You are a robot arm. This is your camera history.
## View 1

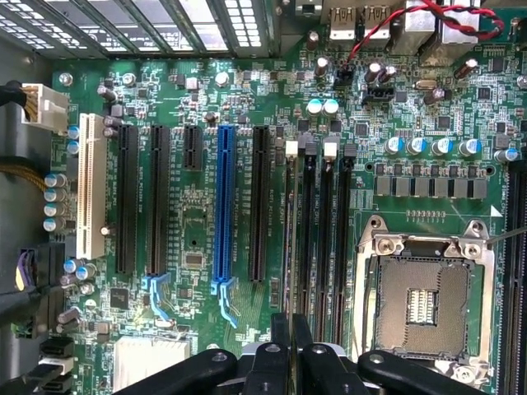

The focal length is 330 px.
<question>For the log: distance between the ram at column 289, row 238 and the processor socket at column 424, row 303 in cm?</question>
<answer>8.6</answer>
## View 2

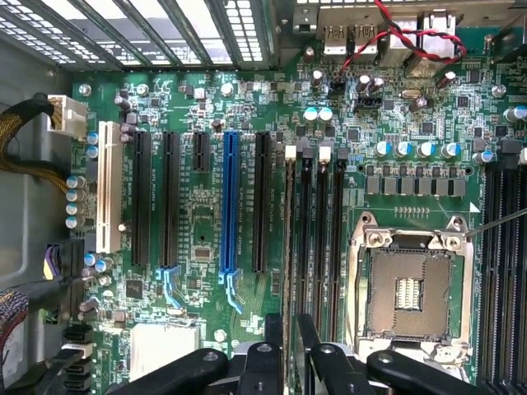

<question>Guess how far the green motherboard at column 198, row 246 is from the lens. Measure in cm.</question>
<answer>22.0</answer>
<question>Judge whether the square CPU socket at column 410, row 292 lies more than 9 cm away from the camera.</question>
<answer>Yes.</answer>
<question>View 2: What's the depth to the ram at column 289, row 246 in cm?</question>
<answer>21.1</answer>
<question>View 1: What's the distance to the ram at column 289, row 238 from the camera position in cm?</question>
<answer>19.1</answer>
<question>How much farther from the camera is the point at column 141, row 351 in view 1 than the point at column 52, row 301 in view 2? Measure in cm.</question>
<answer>2.7</answer>
